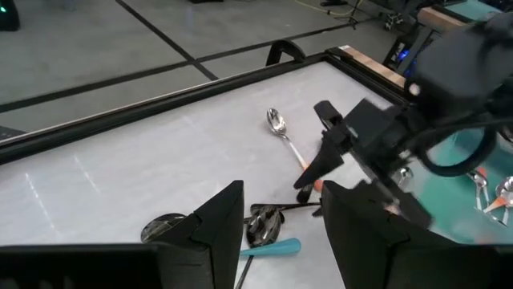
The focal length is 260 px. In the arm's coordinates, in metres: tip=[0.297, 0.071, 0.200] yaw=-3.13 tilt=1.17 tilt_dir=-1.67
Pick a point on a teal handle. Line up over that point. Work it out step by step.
Teal handle: pixel (287, 247)
Going straight down, the gripper lands: below the picture
Gap right in the picture ≈ 0.071 m
Gap up in the picture ≈ 0.071 m
Picture right, in the arm's axes = (cos(yaw), sin(yaw)) = (cos(-3.13), sin(-3.13)) = (-1.000, -0.012)
Picture up, in the arm's axes = (-sin(yaw), cos(yaw)) = (0.012, -1.000)
Move = gap right × picture right + gap up × picture up = 0.071 × (-1.000, -0.012) + 0.071 × (0.012, -1.000) = (-0.070, -0.072) m
New position = tip + move = (0.297, 0.071) + (-0.070, -0.072) = (0.227, -0.001) m
Length of the move = √((-0.070)² + (-0.072)²) = 0.100 m
Lined up already (within 0.02 m)? 0.100 ≥ 0.02, so no
